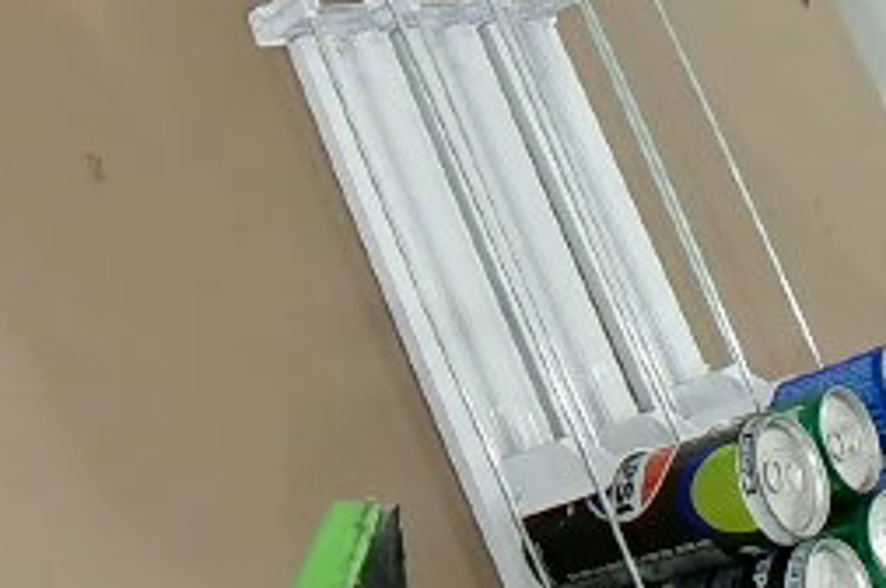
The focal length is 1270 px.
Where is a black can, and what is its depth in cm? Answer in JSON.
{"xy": [733, 495], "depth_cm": 49.2}
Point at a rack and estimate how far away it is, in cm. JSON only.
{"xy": [481, 113], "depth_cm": 68.8}
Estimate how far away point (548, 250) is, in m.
0.681
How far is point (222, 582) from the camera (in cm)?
45.9
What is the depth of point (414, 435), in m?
0.567
